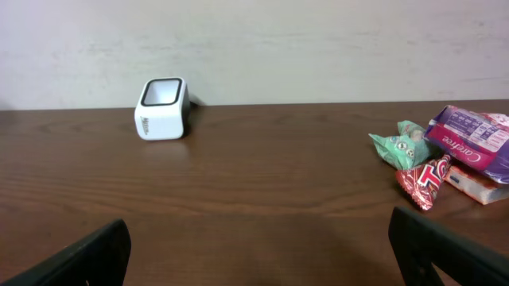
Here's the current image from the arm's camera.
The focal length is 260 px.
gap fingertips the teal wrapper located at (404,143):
356 millimetres
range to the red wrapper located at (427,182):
307 millimetres
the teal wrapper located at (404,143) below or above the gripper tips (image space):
above
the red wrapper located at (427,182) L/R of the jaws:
right
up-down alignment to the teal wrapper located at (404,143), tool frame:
85 millimetres down
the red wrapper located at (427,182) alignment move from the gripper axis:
209 millimetres right, then 100 millimetres down
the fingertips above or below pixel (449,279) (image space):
above
